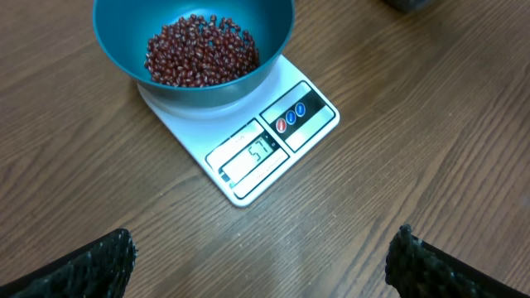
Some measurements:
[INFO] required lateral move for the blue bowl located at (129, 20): left
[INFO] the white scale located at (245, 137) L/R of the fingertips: left
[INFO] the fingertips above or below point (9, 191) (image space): below
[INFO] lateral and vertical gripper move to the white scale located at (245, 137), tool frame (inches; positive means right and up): (-0.8, -1.5)
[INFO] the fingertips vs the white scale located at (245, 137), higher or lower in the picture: lower
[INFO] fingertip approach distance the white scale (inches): 7.1
